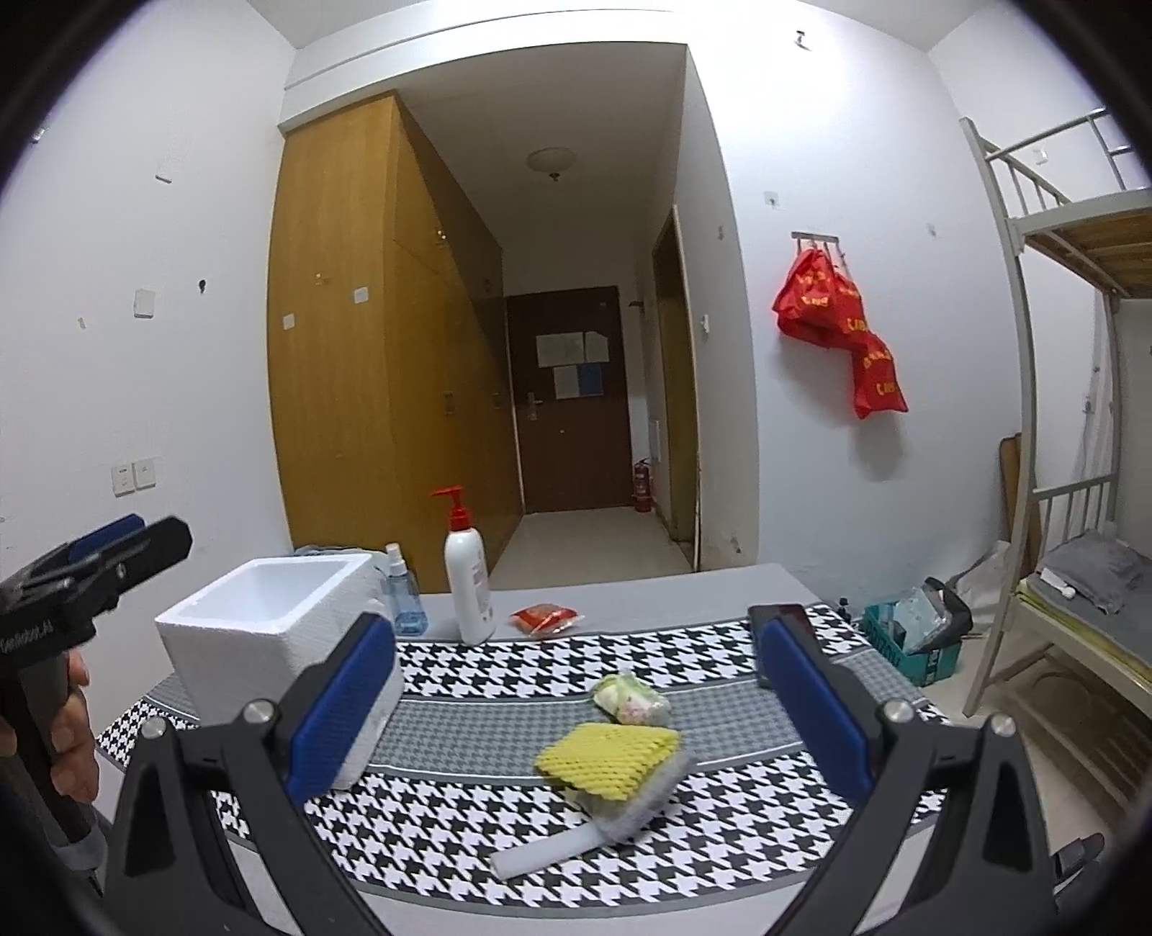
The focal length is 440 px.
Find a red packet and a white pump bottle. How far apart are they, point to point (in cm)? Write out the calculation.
Red packet: pixel (546, 620), depth: about 53.8 cm
White pump bottle: pixel (469, 577), depth: about 51.4 cm
Difference in the image plane: about 10.8 cm
Depth difference = 53.8 - 51.4 = 2.4 cm
Straight-line distance = sqrt(difference in the image plane^2 + depth difference^2) = sqrt(10.8^2 + 2.4^2) = 11.1 cm
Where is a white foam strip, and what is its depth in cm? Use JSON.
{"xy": [548, 850], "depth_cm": 22.3}
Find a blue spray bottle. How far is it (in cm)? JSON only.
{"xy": [404, 598], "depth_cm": 55.8}
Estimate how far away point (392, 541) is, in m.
1.60
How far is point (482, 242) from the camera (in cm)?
297.8
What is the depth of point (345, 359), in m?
1.46
